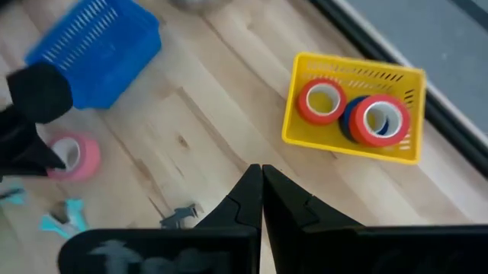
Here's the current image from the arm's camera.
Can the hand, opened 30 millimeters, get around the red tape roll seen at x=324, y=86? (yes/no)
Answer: no
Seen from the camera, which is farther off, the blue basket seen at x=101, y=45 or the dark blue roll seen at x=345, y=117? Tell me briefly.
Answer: Looks like the blue basket.
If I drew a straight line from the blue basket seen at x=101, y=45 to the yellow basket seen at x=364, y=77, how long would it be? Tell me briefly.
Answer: About 388 millimeters apart.
